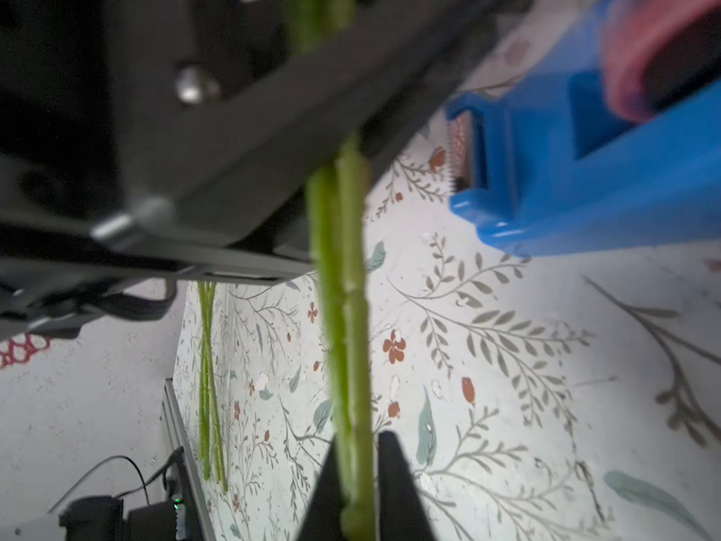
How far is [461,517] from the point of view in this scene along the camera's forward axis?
0.146 m

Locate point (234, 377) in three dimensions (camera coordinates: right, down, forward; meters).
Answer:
(-0.139, 0.109, 0.389)

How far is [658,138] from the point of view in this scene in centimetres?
6.9

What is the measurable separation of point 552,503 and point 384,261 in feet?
0.407

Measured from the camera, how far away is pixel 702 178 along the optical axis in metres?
0.064

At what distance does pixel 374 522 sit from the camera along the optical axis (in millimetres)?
66

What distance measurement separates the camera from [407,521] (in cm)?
6.6

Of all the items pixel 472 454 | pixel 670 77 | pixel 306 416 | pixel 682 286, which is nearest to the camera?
pixel 670 77

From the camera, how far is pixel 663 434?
0.096m

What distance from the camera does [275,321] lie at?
1.043 feet

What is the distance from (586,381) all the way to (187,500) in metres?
0.515

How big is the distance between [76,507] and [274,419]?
31.2 centimetres

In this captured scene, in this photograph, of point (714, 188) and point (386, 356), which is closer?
point (714, 188)

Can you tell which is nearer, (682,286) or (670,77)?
(670,77)

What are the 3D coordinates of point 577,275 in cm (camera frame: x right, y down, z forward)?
(7.4, 0.1, 11.7)

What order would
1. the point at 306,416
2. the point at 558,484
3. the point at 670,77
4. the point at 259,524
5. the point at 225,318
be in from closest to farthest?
1. the point at 670,77
2. the point at 558,484
3. the point at 306,416
4. the point at 259,524
5. the point at 225,318

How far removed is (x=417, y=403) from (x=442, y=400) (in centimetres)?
1.6

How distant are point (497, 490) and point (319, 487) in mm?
91

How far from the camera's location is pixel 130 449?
0.721 metres

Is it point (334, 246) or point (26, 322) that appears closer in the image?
point (334, 246)

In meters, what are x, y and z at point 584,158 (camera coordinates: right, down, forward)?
(0.057, -0.027, 0.086)

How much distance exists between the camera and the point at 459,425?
0.150m

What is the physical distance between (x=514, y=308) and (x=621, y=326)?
3.5 centimetres
